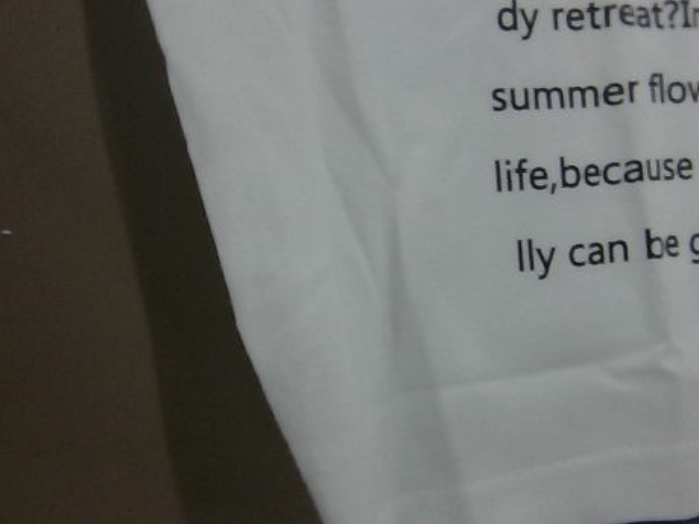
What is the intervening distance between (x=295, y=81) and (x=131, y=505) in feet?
0.357

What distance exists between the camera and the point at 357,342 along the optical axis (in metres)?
0.174

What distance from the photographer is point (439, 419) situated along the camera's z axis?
185mm

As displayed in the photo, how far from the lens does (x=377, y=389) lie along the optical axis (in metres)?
0.178

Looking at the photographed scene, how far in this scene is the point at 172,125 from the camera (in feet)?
0.562

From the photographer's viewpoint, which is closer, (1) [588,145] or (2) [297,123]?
(2) [297,123]

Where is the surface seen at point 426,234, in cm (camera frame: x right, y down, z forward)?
(2.0, -0.7, 18.2)

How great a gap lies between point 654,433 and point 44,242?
0.559 feet

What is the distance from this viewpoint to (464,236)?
185mm

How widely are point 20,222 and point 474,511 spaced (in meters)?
0.136

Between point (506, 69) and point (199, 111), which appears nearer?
point (199, 111)

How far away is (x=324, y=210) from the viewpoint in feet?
0.563

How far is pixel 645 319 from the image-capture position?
200 mm

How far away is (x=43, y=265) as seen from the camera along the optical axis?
0.532 ft

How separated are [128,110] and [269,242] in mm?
47

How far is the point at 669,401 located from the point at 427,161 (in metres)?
0.097

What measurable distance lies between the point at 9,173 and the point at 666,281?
174 mm

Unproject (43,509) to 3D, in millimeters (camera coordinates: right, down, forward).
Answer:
(-71, 57, 162)

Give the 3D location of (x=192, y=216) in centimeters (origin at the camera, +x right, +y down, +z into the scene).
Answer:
(-3.9, -1.1, 17.2)

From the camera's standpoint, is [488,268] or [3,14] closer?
[3,14]

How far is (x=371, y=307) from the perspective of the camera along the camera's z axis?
17.7 cm
